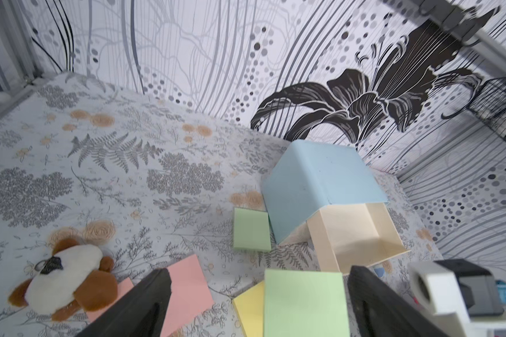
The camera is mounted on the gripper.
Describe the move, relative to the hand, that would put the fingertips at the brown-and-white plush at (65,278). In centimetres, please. 22.8 cm to the left / 13.0 cm down / 8.8 cm forward
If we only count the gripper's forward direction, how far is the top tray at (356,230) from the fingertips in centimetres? 19.9 cm
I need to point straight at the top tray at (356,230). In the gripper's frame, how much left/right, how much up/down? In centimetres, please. 17.8 cm to the right / 16.8 cm down
